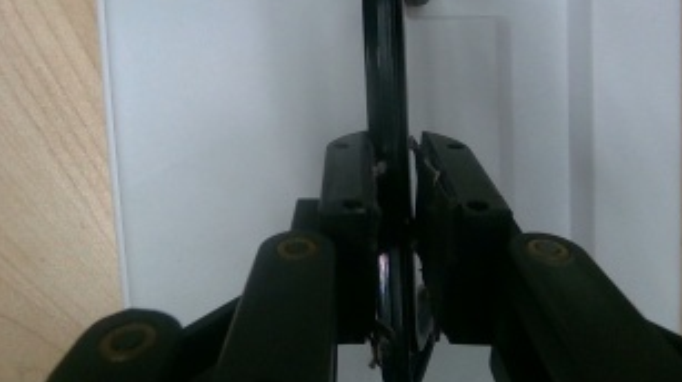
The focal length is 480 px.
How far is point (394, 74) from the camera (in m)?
0.087
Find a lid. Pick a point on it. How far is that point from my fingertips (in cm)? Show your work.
Where the fingertips would meet: pixel (384, 181), depth ≈ 11.2 cm
Lid: pixel (232, 54), depth ≈ 13.2 cm
Forward = object depth − fingertip depth = 13.2 − 11.2 = 2.0 cm
Right of the fingertips ≈ -4.0 cm
Down from the fingertips ≈ -3.4 cm
Total distance = √(forward² + right² + down²) = √(2.0² + (-4.0)² + (-3.4)²) = 5.6 cm
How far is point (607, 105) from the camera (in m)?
0.150
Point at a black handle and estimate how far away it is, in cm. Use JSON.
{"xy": [385, 29], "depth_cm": 8.4}
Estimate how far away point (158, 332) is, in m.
0.061
